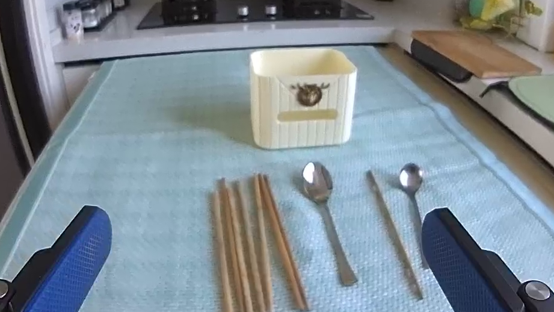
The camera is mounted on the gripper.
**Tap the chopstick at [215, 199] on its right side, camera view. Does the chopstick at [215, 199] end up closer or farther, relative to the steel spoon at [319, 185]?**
farther

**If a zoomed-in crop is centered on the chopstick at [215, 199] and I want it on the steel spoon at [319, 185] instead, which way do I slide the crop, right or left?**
right

